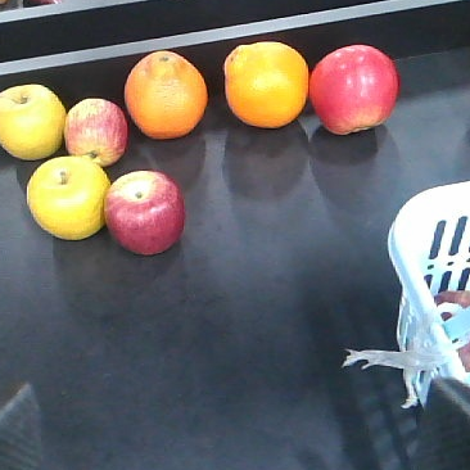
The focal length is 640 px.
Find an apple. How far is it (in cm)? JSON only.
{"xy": [356, 80], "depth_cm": 65.3}
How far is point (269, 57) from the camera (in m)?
0.674
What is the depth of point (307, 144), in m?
0.717
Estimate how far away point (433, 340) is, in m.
0.382
